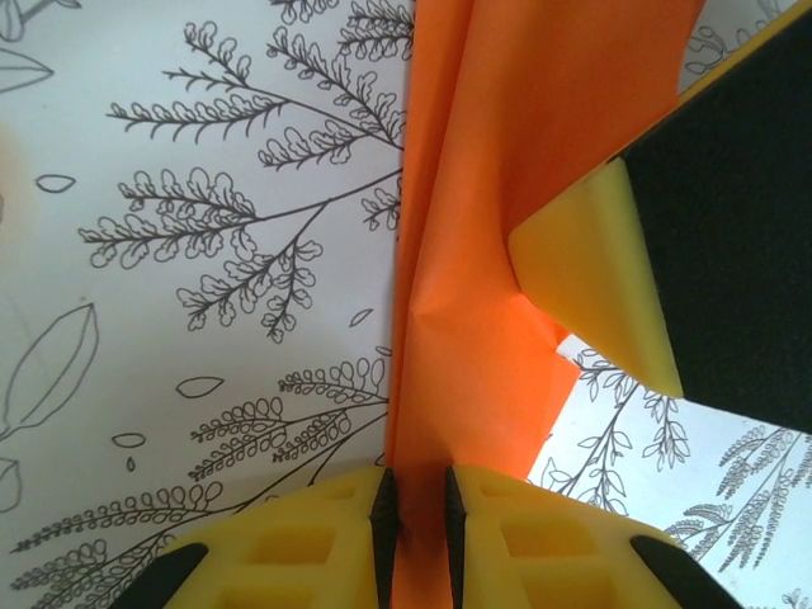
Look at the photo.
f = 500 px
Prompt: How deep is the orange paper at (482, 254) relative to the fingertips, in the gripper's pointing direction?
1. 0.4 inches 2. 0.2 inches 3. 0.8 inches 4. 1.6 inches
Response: 3.

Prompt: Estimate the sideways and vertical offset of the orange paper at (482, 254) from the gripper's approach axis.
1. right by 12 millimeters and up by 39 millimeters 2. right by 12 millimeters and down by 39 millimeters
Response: 1.

